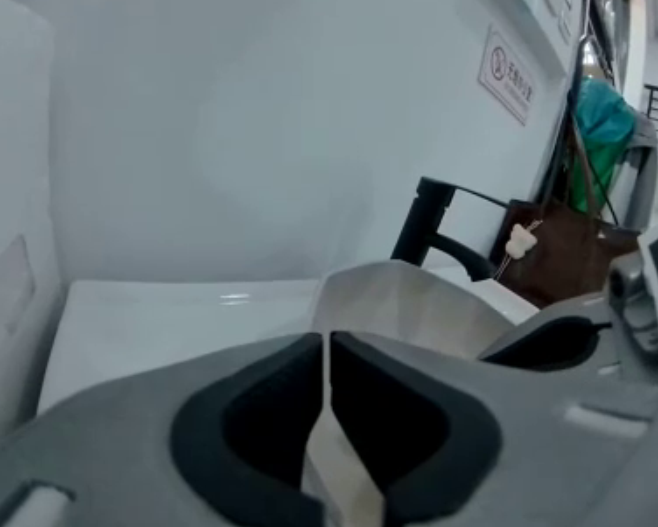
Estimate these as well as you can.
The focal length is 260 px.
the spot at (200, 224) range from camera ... 264 mm
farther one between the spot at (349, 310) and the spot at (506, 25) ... The spot at (506, 25)
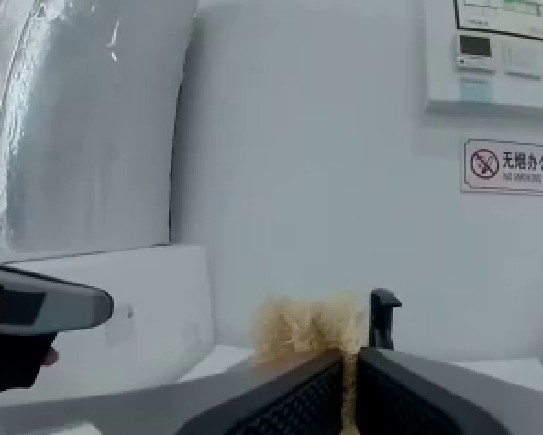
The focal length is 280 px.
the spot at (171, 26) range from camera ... 577 mm
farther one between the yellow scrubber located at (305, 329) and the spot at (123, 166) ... The spot at (123, 166)
